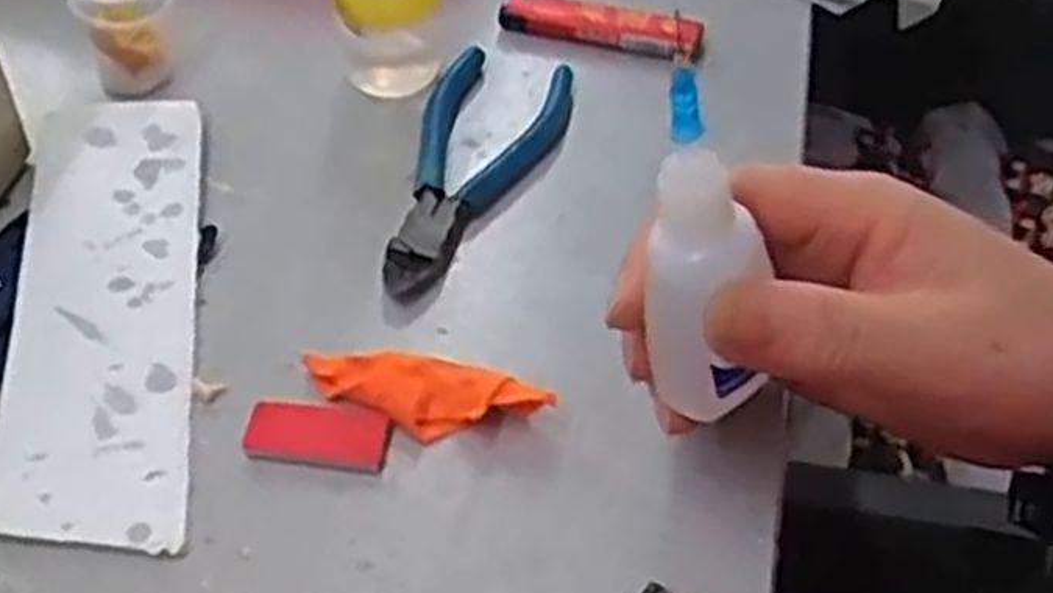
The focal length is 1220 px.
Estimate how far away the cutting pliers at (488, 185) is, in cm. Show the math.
Opposite edges: (572, 69), (383, 284)
Physical span across the view ~ 10.0 cm
Span in pixels = sqrt((572 - 383)**2 + (284 - 69)**2) = 286 px
Depth = focal length * physical span / span in pixels = 1220 * 10.0 / 286 = 42.7 cm
